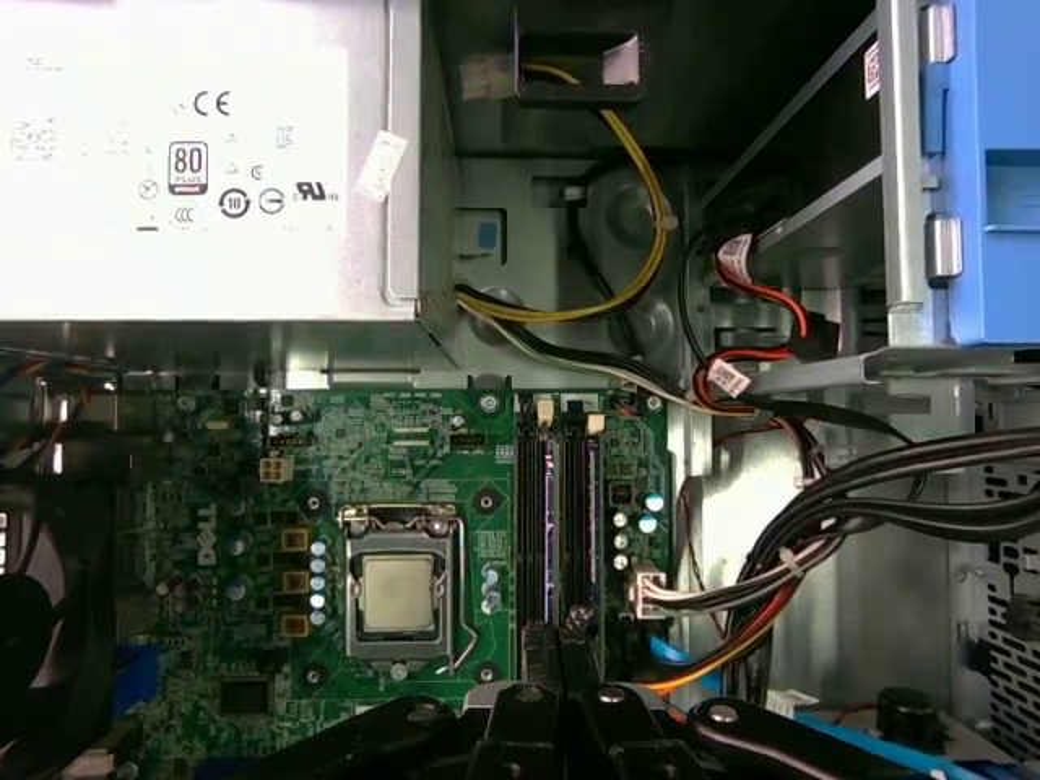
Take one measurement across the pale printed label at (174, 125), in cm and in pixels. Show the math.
True size ≈ 4.0 cm
Opposite edges: (173, 227), (175, 49)
Size in pixels = sqrt((175 - 173)^2 + (227 - 49)^2) = 178 px
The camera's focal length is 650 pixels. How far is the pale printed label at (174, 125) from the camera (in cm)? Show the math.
Distance = focal length * true size / size in pixels = 650 * 4.0 / 178 = 14.6 cm
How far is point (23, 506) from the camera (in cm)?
19.4
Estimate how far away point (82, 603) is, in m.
0.22
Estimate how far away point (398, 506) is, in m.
0.28
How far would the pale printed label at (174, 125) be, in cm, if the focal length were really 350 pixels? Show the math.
Distance = focal length * true size / size in pixels = 350 * 4.0 / 178 = 7.9 cm
